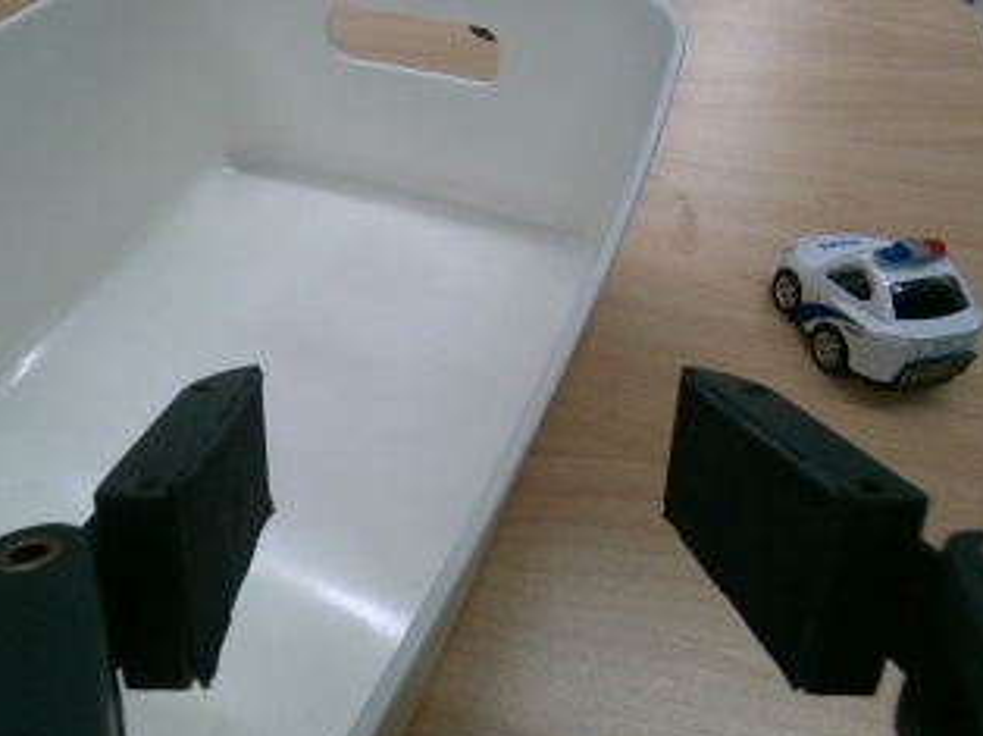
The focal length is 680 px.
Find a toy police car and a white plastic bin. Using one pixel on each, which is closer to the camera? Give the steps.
Toy police car: at (881, 308), depth ≈ 20.4 cm
White plastic bin: at (217, 314), depth ≈ 25.9 cm
Comparison: 20.4 < 25.9
Closer: toy police car
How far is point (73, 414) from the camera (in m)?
0.233
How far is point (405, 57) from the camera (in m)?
0.381
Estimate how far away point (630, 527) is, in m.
0.196
